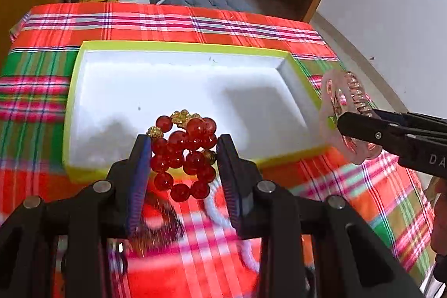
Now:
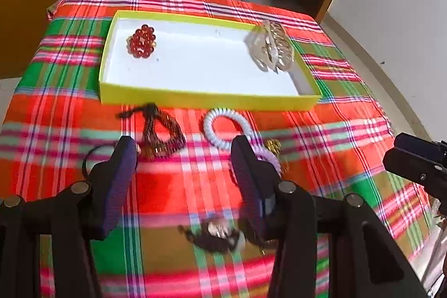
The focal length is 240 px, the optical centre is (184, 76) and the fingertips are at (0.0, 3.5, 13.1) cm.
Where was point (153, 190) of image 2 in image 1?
[149, 289]
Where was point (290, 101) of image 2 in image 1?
[305, 151]
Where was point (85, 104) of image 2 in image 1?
[51, 182]
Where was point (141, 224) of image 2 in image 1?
out of view
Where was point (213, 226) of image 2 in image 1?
out of view
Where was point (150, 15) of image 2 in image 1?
[126, 44]
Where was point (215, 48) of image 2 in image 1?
[208, 79]
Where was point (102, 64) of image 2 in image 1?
[67, 120]
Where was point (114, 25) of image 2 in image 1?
[80, 60]
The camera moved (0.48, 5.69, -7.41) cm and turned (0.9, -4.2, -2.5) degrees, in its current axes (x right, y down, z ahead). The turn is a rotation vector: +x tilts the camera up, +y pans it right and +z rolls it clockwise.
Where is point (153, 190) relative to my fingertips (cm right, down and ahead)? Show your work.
In image 1: (149, 289)
Lens distortion: too large to triangulate
Estimated depth ≈ 19.6 cm
Right of the camera ≈ -2.9 cm
Down from the camera ≈ 10.1 cm
From the fingertips = (right, down, depth) - fingertips = (-2.9, 10.1, 19.6) - (0.0, 3.5, 13.1) = (-2.9, 6.6, 6.5) cm
Between the fingers? no
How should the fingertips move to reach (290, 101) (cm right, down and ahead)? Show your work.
In image 1: (305, 151)
Lens distortion: too large to triangulate
Estimated depth ≈ 28.0 cm
Right of the camera ≈ 13.3 cm
Down from the camera ≈ 3.1 cm
From the fingertips = (right, down, depth) - fingertips = (13.3, 3.1, 28.0) - (0.0, 3.5, 13.1) = (13.3, -0.4, 14.9) cm
Between the fingers? no
